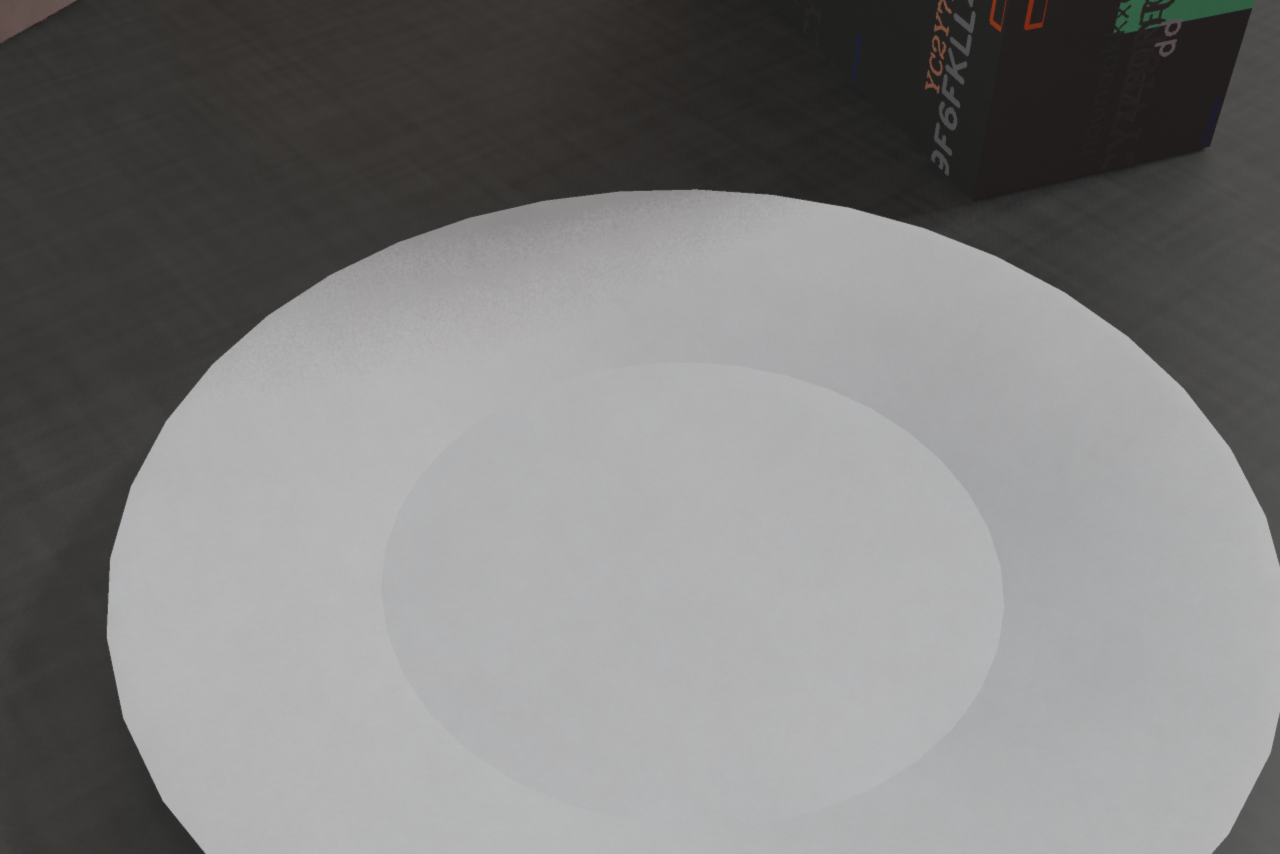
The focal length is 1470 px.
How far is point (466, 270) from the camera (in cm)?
25.8
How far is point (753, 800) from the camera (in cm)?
18.9
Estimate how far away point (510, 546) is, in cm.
22.2
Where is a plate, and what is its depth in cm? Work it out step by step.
Position in the image: (694, 555)
Endpoints: (121, 522), (1267, 522)
Size in the image = 1267 − 121 = 1146 px
Physical size ≈ 16.3 cm
Depth = focal length × physical size ÷ size in the image = 1470 × 16.3 ÷ 1146 = 20.9 cm
